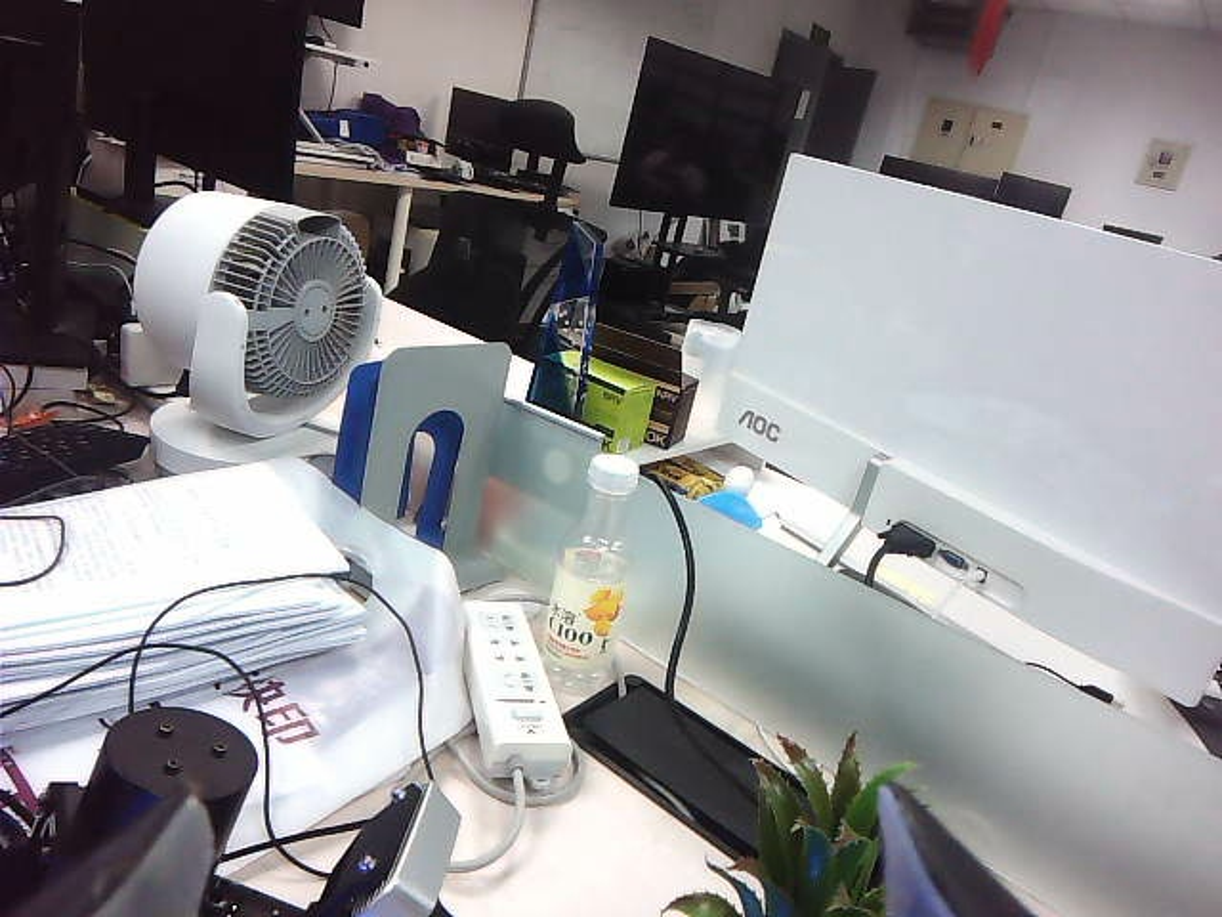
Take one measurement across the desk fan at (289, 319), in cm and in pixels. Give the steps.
Actual size ≈ 23.1 cm
Edges: (152, 337), (377, 308)
Size in the image = √((377 − 152)² + (337 − 308)²) = 227 px
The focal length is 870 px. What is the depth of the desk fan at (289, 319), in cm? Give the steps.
Distance = focal length × actual size / size in the image = 870 × 23.1 / 227 = 88.5 cm
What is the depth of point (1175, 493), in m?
0.66
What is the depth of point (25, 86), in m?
0.96
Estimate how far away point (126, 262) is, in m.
1.21
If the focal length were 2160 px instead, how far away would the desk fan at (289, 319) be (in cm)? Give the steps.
Distance = focal length × actual size / size in the image = 2160 × 23.1 / 227 = 219.8 cm
